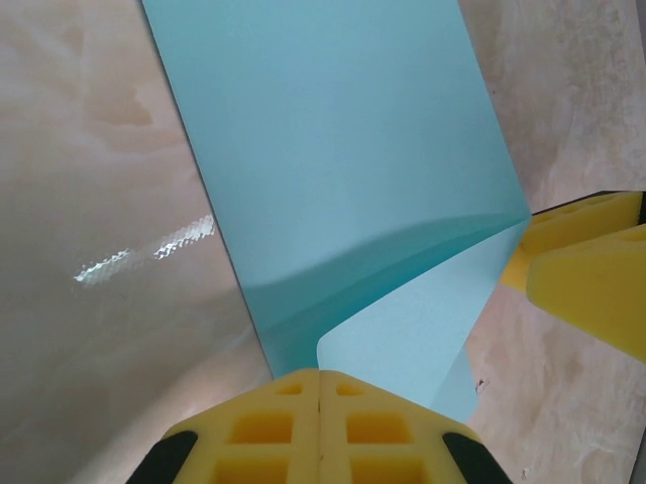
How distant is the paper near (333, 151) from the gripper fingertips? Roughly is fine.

8 cm in a straight line.

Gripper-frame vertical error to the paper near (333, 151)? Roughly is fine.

Go 4 cm up.

